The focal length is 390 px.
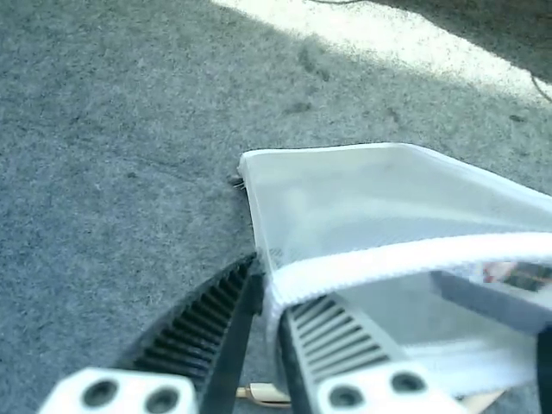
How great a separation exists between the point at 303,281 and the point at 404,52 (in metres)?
0.30

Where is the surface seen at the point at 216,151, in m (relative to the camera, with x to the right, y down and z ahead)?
(-0.047, -0.043, 0.299)

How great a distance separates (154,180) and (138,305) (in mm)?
90

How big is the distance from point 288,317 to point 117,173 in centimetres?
23.3

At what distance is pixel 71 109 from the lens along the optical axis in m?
0.30

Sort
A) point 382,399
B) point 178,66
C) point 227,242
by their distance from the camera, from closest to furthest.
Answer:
point 382,399, point 227,242, point 178,66

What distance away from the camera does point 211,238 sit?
0.28 m

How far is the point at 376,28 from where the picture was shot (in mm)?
342

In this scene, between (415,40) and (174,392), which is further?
(415,40)

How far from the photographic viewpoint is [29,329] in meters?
0.26

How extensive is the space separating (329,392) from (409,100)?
29.7cm

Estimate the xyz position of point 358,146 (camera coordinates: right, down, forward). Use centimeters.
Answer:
(6.2, -4.8, 30.1)

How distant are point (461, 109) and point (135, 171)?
10.46 inches

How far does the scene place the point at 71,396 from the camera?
6.8cm

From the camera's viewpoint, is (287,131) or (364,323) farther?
(287,131)

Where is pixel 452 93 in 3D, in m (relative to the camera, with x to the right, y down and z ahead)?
(0.146, -0.096, 0.327)

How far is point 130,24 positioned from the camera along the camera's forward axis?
328mm

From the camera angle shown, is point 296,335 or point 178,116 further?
point 178,116

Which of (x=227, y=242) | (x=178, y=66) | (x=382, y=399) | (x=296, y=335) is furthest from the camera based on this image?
(x=178, y=66)

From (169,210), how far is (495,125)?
26.9cm

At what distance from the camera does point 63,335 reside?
0.840 ft

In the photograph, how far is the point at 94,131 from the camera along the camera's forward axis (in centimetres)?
29.8

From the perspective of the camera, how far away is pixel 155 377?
0.07m
